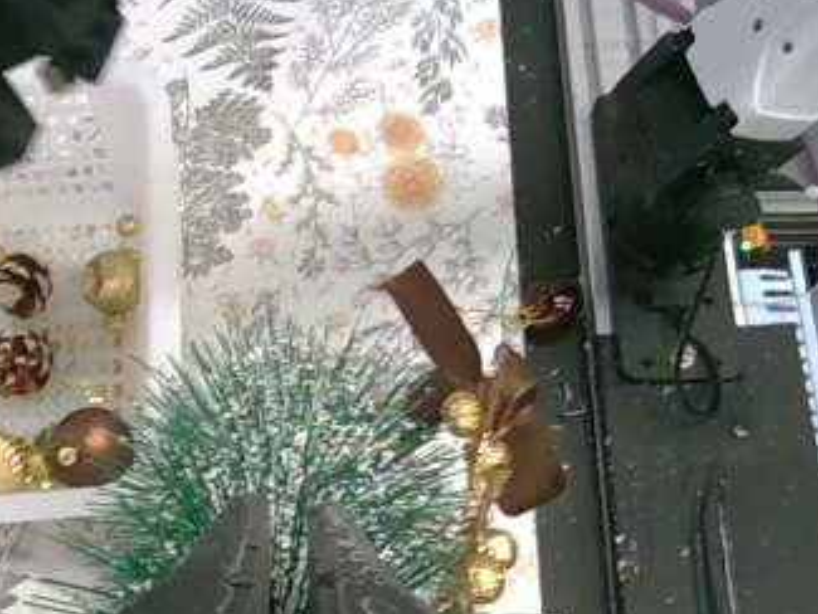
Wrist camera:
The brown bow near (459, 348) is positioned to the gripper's right.
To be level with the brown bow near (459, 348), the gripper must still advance 17 centimeters.
